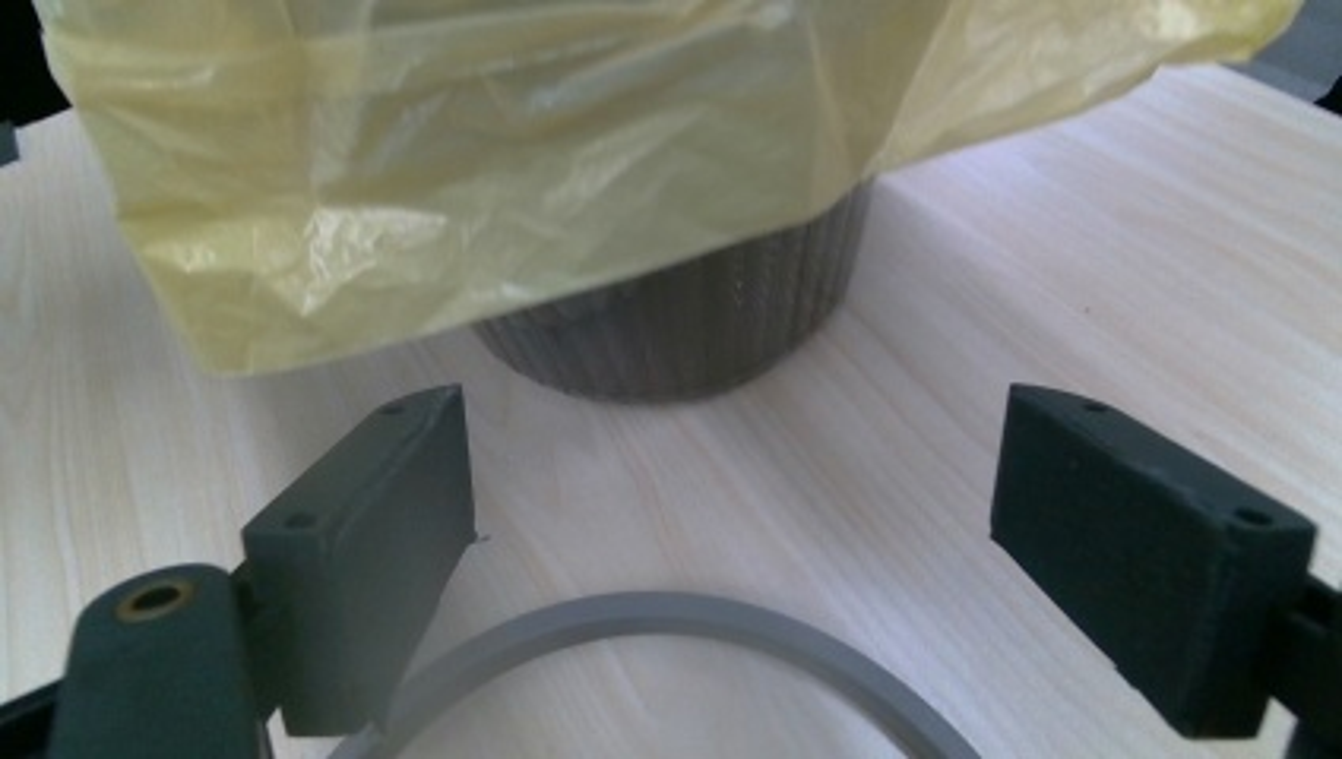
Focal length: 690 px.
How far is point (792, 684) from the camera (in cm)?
19.5
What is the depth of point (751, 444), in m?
0.239
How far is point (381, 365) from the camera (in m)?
0.279
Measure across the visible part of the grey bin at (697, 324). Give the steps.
True size ≈ 12.4 cm
Opposite edges: (535, 381), (853, 266)
Size in pixels = √((853 - 535)² + (381 - 266)²) = 338 px
